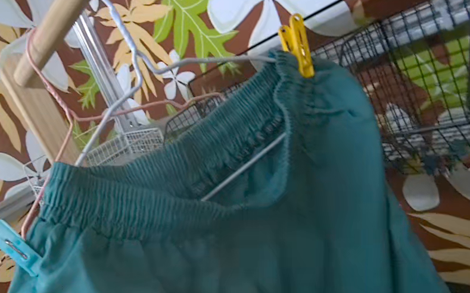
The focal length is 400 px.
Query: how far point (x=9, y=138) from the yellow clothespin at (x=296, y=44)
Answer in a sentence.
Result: The vector from point (x=9, y=138) to the yellow clothespin at (x=296, y=44) has a length of 63.7 centimeters.
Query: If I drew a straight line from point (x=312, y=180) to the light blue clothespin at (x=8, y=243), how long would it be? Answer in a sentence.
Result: The distance from point (x=312, y=180) to the light blue clothespin at (x=8, y=243) is 28.3 centimeters.
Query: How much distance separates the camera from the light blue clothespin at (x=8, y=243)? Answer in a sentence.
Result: Relative to the camera, the light blue clothespin at (x=8, y=243) sits at a depth of 22.9 centimeters.
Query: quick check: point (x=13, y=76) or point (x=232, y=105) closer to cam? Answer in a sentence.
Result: Checking point (x=13, y=76) against point (x=232, y=105), the one with less depth is point (x=232, y=105).
